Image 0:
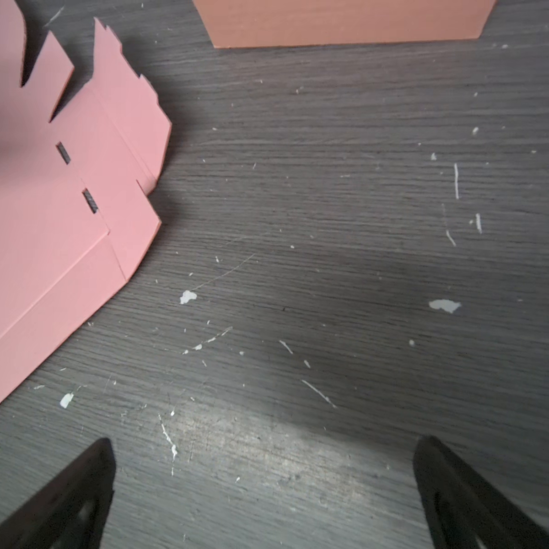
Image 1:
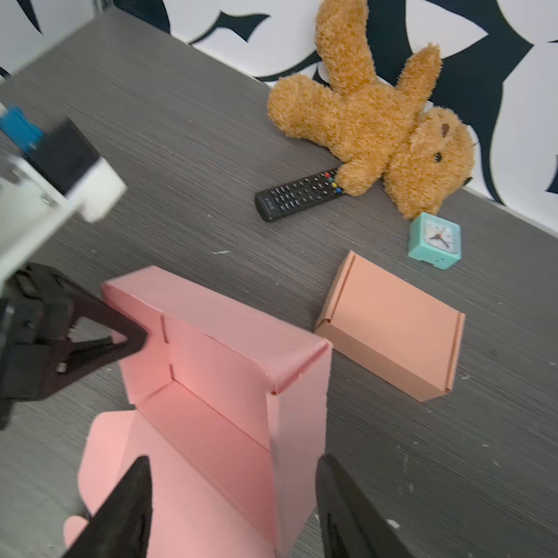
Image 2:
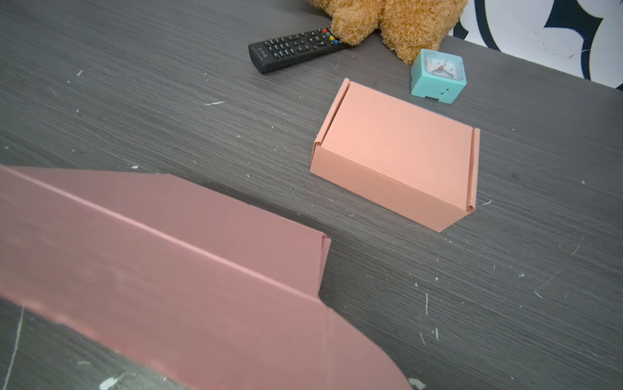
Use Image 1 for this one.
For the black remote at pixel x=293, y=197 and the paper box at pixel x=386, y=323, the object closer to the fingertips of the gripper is the paper box.
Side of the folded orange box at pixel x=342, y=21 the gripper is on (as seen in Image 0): left
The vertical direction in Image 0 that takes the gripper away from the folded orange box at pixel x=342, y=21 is down.
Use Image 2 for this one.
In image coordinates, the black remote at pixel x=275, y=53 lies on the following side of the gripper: left.
